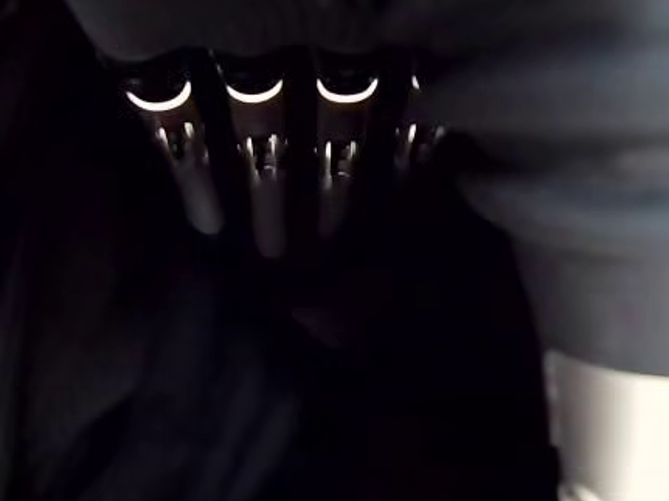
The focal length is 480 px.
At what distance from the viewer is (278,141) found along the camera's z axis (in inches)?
3.92

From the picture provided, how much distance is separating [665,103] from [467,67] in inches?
0.68

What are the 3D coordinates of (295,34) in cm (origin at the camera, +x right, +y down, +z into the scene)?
(-0.5, -2.9, 6.6)

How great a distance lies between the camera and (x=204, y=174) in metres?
0.098

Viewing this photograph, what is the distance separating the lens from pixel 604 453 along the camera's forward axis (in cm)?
6.3

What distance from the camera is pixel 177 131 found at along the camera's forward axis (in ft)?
0.280

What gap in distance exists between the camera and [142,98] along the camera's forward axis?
7.9cm

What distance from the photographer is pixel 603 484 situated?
0.066 meters

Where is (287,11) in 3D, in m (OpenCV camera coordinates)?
(-0.006, -0.030, 0.062)

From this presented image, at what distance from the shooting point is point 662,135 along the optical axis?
1.79 inches

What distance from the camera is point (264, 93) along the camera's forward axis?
8.7 cm

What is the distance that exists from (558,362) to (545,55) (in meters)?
0.038

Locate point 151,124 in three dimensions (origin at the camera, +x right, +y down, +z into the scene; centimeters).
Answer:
(-3.2, -2.2, 8.4)

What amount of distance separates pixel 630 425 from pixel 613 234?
0.084 feet

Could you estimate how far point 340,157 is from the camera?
0.103 m

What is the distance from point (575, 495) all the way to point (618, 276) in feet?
0.122

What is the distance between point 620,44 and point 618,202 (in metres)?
0.015
